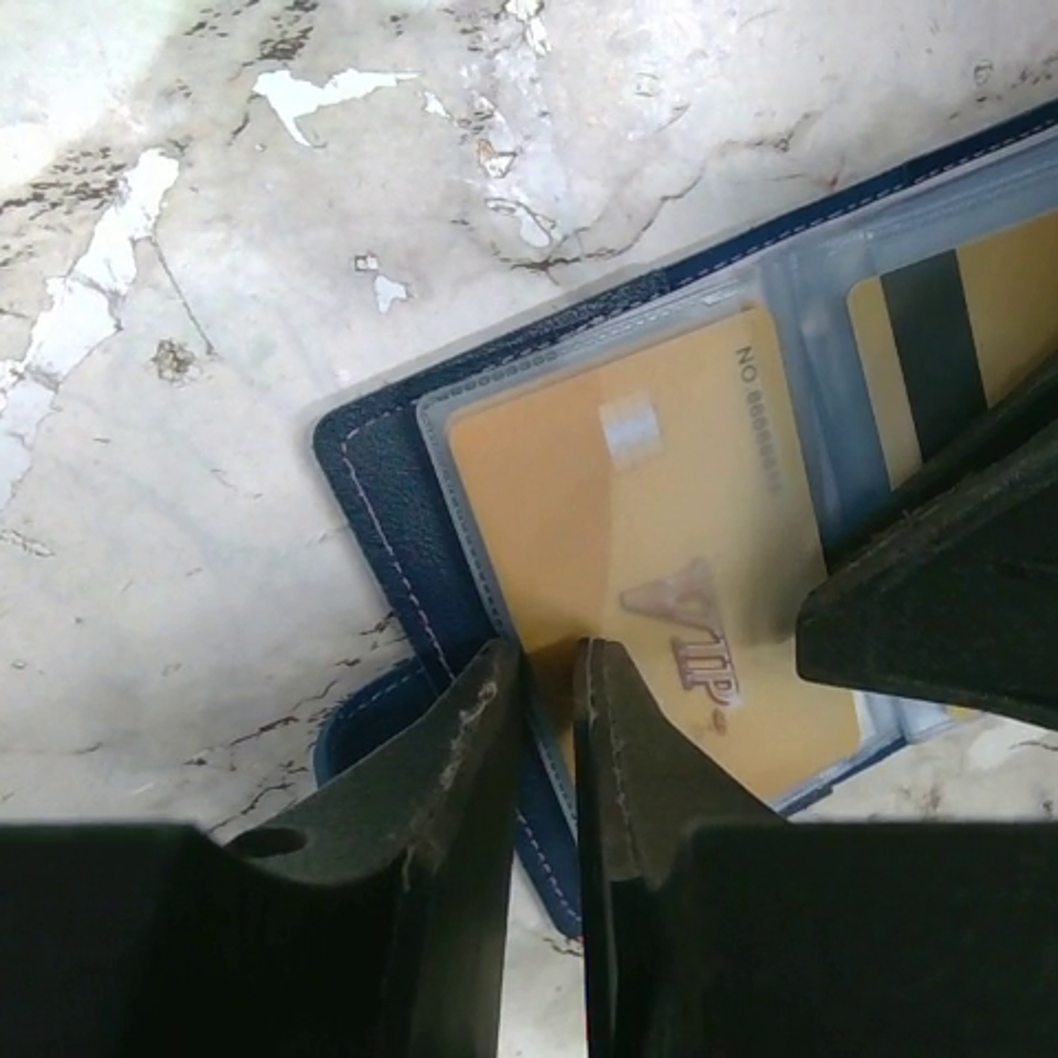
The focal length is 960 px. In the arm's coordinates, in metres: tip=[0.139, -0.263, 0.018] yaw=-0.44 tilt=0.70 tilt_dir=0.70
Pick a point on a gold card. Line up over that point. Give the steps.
Gold card: at (633, 468)
Going straight down, the gripper lands at: (543, 649)
Error right in the picture ≈ 0.016 m
Error up in the picture ≈ 0.029 m
Picture right, in the arm's axes = (cos(yaw), sin(yaw)) = (cos(-0.44), sin(-0.44)) = (0.905, -0.426)
Picture up, in the arm's axes = (-sin(yaw), cos(yaw)) = (0.426, 0.905)
Move = error right × picture right + error up × picture up = 0.016 × (0.905, -0.426) + 0.029 × (0.426, 0.905) = (0.027, 0.019) m
Goal = tip + move = (0.139, -0.263) + (0.027, 0.019) = (0.166, -0.244) m
Length of the move = √(0.027² + 0.019²) = 0.033 m
Lined up before the move (within 0.02 m)? 0.033 ≥ 0.02, so no
